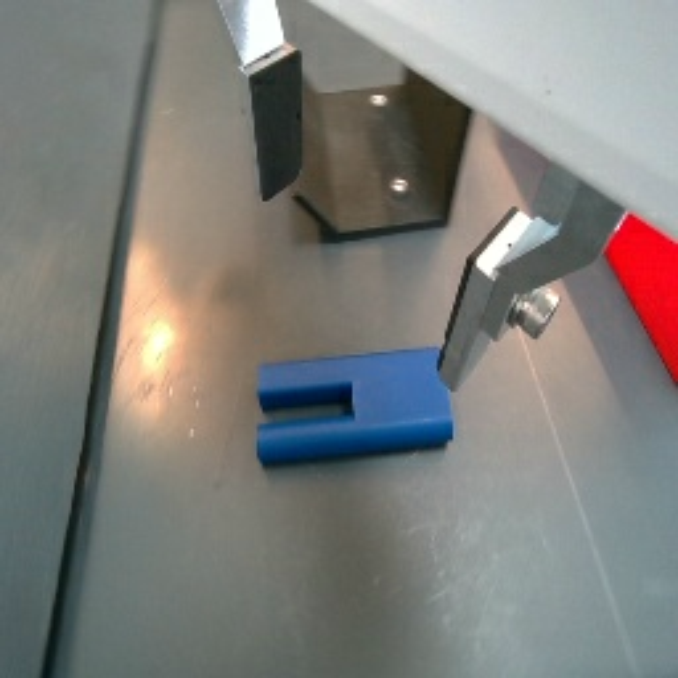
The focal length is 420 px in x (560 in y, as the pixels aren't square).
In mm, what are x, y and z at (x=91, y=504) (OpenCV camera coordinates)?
(-122, 62, 209)

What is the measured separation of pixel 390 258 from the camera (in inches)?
10.78

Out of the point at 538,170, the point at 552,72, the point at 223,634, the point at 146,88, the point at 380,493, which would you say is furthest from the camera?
the point at 146,88

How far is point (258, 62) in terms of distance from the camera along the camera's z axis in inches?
5.60

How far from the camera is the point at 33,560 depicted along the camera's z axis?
7.14 inches

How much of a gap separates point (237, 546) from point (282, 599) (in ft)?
0.095

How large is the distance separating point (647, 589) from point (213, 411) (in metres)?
0.222

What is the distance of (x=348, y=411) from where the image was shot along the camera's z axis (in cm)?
22.7

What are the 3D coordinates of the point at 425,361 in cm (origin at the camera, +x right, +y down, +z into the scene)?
(5.0, 0.8, 22.3)

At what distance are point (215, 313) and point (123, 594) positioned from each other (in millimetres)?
123

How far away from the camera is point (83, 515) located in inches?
8.15

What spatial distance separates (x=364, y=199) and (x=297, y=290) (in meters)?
0.069

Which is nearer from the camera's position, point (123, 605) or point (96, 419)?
point (123, 605)

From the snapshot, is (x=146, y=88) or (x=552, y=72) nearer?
(x=552, y=72)

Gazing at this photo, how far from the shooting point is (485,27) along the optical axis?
2.58 inches

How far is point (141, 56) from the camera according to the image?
0.362 metres

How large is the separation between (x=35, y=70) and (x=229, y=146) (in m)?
0.129

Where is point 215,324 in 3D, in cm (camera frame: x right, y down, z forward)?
(-7.1, -0.8, 25.4)

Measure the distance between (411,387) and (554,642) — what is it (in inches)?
4.15

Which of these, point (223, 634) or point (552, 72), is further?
point (223, 634)

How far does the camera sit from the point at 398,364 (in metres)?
0.223

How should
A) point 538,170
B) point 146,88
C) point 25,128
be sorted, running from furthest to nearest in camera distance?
point 146,88 → point 538,170 → point 25,128

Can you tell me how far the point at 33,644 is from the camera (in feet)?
0.564
